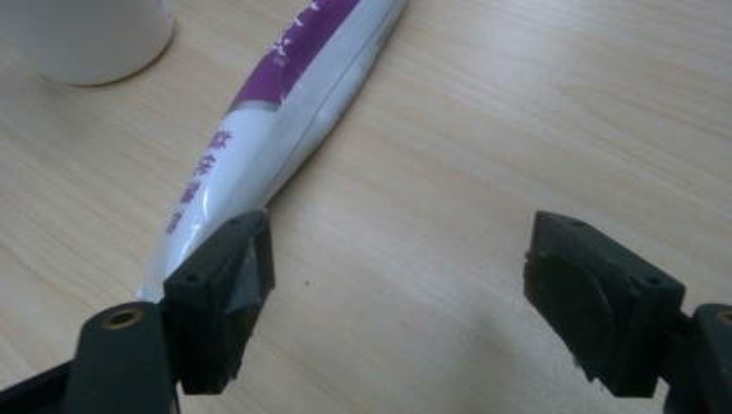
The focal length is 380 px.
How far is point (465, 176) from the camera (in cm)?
15.0
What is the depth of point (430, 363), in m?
0.119
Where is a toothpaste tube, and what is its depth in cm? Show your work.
Position in the image: (296, 94)
Edges: (226, 115), (297, 166)
Size in pixels = sqrt((297 - 226)**2 + (166 - 115)**2) = 87 px
Physical size ~ 3.0 cm
Distance = focal length * physical size / size in pixels = 380 * 3.0 / 87 = 13.1 cm
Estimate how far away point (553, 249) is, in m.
0.084
